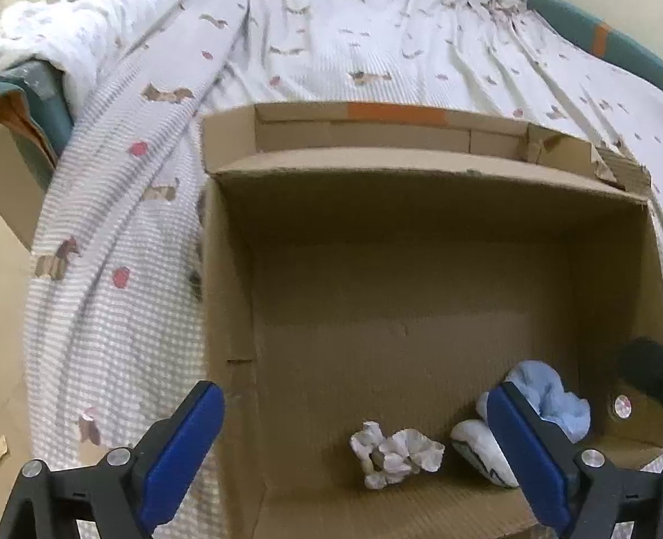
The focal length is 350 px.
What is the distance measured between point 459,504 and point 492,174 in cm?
18.8

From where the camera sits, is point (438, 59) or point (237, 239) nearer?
point (237, 239)

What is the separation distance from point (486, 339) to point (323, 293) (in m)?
0.128

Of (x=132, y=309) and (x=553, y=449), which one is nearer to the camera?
(x=553, y=449)

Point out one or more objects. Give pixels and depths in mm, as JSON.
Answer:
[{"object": "fluffy light-blue cloth", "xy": [558, 399], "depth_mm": 202}, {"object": "checked bedsheet", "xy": [122, 217], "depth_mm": 332}, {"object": "crumpled white-grey cloth", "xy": [396, 453], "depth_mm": 193}, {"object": "open cardboard box", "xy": [229, 308], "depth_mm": 171}]

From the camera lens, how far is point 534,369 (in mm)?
221

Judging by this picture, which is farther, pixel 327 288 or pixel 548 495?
pixel 327 288

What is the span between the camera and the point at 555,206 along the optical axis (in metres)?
0.189

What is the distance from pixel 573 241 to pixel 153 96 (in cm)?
54.2

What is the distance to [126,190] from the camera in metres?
0.351

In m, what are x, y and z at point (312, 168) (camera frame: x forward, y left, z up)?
(0.152, 0.009, 0.045)

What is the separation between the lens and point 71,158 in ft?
1.134

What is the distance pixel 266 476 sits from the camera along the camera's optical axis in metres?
0.205

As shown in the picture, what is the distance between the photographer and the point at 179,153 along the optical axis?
15.80 inches

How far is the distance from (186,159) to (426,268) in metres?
0.321

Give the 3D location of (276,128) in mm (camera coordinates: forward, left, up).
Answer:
(308, 53, 132)

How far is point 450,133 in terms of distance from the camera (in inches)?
12.67

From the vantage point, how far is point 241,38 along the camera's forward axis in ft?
2.086
